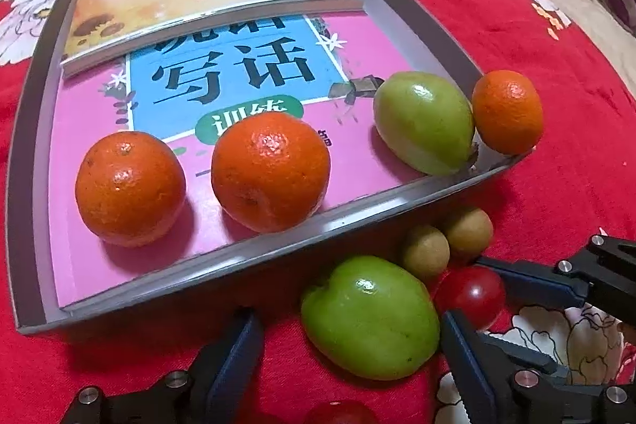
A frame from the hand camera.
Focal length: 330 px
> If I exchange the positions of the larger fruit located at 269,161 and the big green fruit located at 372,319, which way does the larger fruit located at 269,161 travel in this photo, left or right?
Right.
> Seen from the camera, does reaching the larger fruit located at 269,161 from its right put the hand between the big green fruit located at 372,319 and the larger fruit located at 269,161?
Yes.
